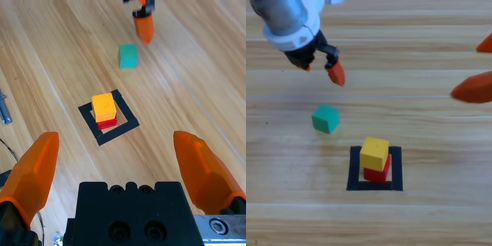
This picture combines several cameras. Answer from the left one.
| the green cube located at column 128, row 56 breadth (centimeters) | 4.6 |
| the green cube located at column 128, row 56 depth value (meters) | 0.459 |
